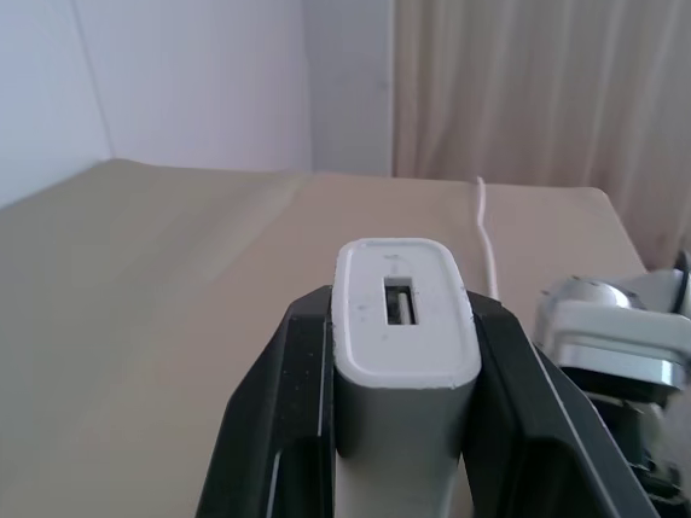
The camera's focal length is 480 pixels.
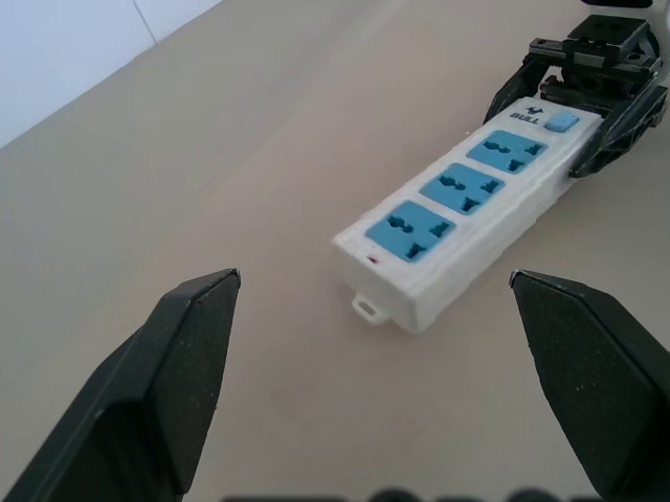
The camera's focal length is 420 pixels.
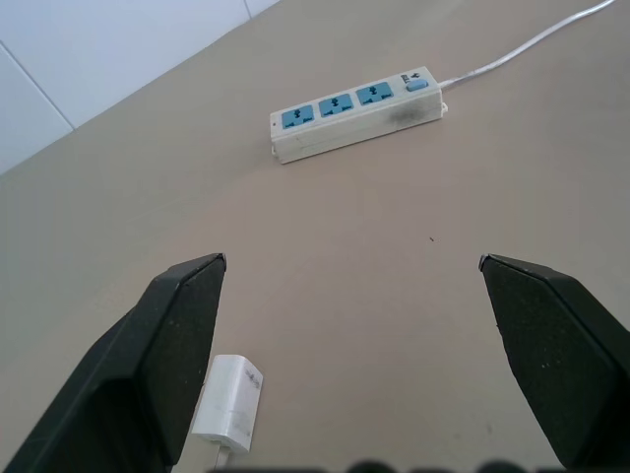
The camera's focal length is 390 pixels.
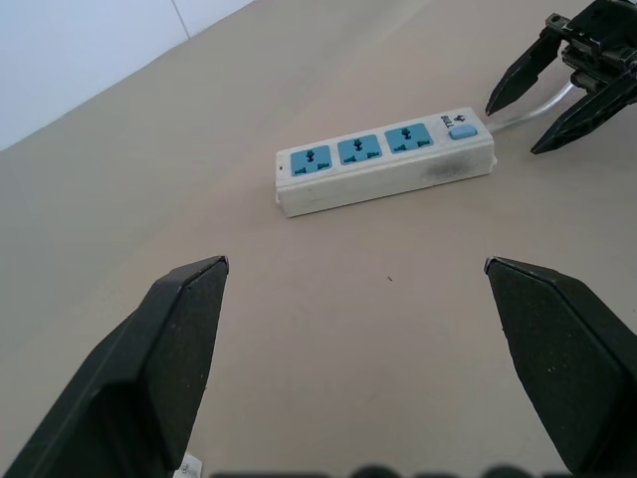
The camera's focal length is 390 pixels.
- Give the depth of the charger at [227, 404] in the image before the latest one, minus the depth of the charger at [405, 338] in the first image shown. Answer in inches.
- 5.6 inches
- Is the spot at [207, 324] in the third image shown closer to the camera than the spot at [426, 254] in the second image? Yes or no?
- yes
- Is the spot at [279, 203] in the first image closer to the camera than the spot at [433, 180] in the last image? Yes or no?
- no
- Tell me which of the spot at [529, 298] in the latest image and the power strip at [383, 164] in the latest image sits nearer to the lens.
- the spot at [529, 298] in the latest image
